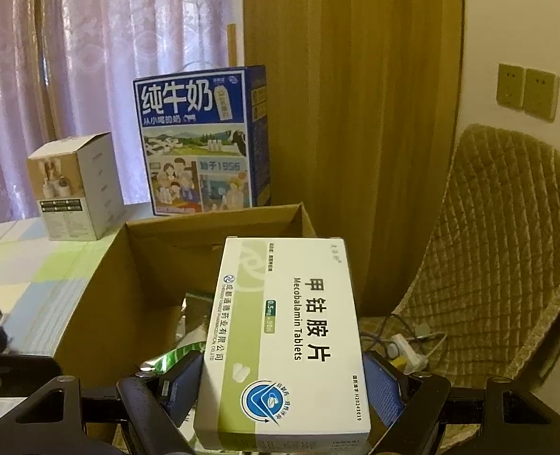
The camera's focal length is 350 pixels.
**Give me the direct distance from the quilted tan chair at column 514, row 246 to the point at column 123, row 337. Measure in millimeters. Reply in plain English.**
approx 613 millimetres

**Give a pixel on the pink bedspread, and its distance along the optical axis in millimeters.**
I can't answer that: there isn't a pink bedspread in the photo.

